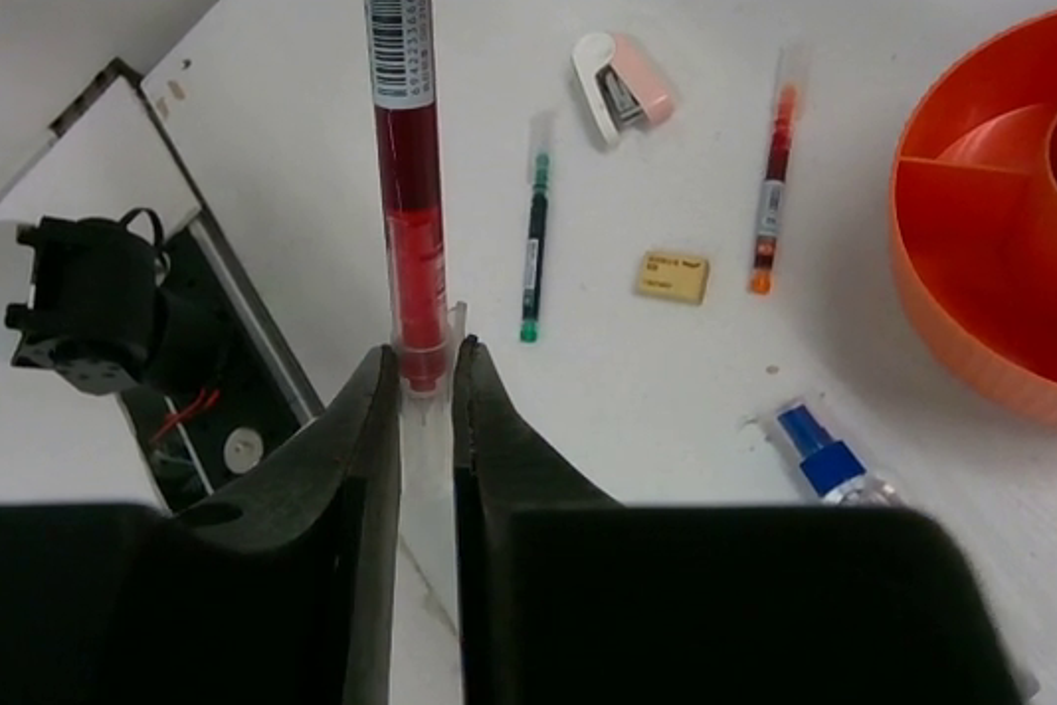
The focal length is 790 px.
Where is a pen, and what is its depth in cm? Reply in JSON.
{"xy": [794, 62], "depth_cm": 41.7}
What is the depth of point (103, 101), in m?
0.688
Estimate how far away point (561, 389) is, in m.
0.415
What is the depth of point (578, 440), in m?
0.402
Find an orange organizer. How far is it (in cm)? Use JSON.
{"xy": [992, 171], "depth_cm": 27.3}
